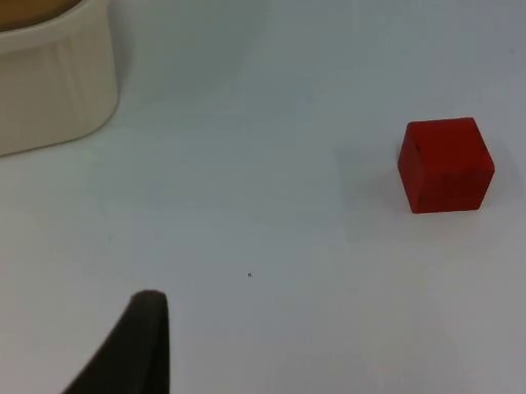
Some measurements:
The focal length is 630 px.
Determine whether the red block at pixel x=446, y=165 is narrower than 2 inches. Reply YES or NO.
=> NO
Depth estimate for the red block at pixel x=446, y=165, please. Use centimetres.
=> Roughly 45.1 centimetres
